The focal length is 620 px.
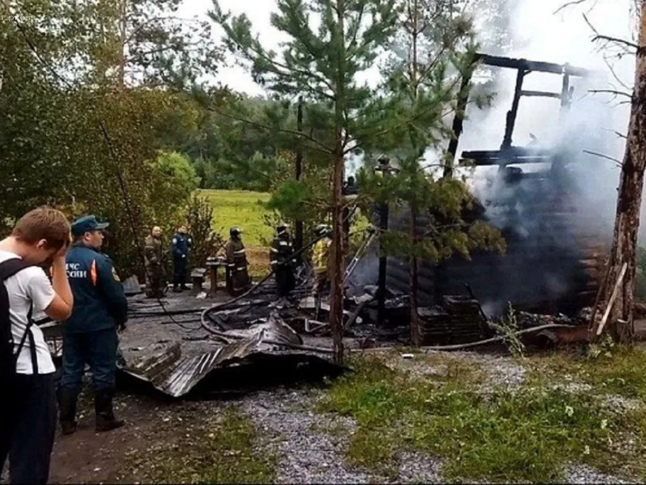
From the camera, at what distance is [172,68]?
6.12m

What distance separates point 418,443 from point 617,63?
13185 millimetres

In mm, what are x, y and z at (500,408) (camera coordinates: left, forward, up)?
(-1516, 5260, -1420)

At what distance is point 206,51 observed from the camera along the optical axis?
20015 mm

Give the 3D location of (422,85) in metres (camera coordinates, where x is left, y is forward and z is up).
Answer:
(-1.07, 6.66, 1.69)

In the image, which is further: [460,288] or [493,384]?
[460,288]

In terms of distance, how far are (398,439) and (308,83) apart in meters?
3.58

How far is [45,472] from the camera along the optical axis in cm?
339

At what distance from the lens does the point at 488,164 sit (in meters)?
11.5

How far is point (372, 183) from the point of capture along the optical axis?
6533 mm

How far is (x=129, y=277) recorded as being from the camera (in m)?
15.0

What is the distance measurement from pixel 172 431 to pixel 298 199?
8.23ft

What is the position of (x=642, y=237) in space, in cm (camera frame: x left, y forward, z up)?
(-956, 1839, 14)

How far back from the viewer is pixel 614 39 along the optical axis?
7696mm

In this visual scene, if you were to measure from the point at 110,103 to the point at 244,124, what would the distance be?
970 cm

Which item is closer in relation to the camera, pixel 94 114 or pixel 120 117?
pixel 94 114

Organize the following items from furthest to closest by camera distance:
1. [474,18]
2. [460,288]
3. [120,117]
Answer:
1. [120,117]
2. [460,288]
3. [474,18]

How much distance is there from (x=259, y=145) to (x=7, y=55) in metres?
6.25

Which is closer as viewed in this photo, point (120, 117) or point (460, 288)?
point (460, 288)

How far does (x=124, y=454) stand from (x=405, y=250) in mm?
3860

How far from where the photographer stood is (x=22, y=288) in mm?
3230

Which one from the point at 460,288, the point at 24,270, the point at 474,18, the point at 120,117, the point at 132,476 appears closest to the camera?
the point at 24,270

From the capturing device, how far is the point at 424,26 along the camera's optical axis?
10324 millimetres
